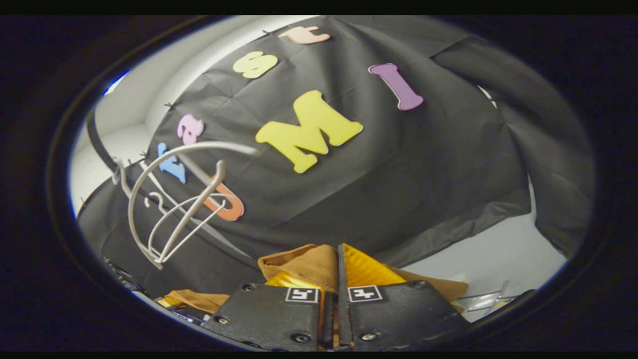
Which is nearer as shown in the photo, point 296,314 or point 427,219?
point 296,314

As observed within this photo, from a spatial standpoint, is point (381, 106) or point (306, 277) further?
point (381, 106)

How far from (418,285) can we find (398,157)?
2.176 ft

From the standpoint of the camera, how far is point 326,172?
0.717 metres

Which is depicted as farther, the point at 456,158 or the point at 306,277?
the point at 456,158

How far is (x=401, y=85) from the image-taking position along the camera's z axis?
0.464 metres

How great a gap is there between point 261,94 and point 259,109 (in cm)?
7.7

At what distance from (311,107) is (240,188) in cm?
57.3

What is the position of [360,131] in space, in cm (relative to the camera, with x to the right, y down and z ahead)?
(15.5, -21.2, 60.3)

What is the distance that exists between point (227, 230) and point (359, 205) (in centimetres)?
92.6

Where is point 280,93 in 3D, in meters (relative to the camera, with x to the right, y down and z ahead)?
(-0.156, -0.391, 0.551)

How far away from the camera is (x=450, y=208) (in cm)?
72.9

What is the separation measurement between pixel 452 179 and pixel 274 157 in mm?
873

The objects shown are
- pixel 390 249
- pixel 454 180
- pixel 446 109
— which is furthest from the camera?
pixel 390 249

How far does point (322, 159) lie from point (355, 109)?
0.273m

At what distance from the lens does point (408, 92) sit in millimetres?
474

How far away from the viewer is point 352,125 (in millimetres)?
592

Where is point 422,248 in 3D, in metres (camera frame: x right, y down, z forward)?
(0.675, 0.496, 0.833)

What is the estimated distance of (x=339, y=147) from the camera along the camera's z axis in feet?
2.135

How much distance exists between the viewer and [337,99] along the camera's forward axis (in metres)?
0.544

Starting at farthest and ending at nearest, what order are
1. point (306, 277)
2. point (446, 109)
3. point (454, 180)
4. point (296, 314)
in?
point (454, 180) → point (446, 109) → point (306, 277) → point (296, 314)

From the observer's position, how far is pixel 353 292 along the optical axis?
6.2 centimetres

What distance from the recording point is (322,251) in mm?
128
